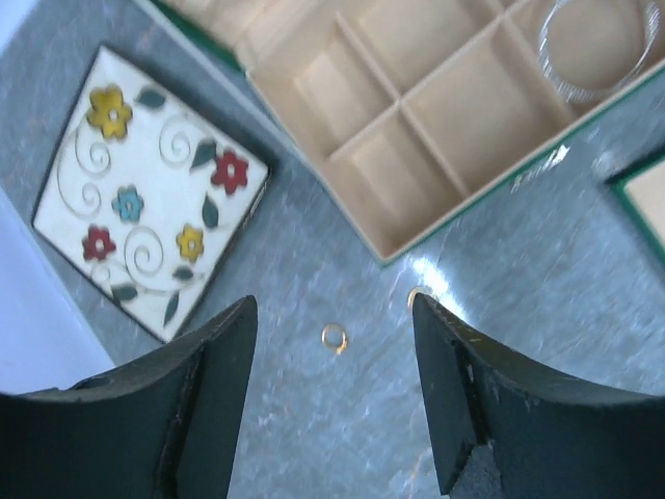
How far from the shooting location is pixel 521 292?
306 millimetres

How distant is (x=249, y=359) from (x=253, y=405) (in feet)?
0.95

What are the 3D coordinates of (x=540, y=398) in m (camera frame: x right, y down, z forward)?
(0.029, 0.021, 0.057)

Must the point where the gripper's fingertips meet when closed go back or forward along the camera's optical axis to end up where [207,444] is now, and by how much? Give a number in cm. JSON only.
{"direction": "back", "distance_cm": 5.6}

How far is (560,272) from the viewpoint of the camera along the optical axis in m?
0.29

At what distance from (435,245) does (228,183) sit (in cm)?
18.4

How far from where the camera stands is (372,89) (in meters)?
0.31

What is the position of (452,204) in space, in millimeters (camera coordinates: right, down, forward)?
(86, -35, 307)

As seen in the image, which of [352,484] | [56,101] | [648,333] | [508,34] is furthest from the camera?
[56,101]

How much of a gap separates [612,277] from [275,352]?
0.28 m

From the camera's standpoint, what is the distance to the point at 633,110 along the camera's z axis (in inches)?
10.52

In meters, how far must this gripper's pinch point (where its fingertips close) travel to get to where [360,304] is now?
0.20

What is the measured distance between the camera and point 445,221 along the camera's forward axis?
0.26 meters

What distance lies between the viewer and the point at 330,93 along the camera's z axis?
32.3 cm

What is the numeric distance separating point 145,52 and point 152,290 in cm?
22.5

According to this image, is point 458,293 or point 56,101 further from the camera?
point 56,101

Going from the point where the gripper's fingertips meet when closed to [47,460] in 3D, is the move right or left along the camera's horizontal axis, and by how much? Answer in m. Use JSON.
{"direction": "left", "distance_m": 0.033}

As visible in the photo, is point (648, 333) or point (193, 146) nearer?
point (648, 333)

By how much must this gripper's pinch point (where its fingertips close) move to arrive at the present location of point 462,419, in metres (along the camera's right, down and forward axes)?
(0.029, 0.019, -0.059)

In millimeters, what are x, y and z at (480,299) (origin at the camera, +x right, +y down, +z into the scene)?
(110, 38, 316)

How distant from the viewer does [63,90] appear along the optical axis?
41.4cm

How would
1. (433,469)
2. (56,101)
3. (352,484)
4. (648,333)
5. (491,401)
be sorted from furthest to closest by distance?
(56,101) → (352,484) → (433,469) → (648,333) → (491,401)

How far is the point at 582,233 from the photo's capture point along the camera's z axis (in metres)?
0.29

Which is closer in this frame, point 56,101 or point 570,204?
point 570,204

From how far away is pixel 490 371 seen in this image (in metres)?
0.08

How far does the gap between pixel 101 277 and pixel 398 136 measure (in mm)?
325

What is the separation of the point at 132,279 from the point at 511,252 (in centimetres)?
35.1
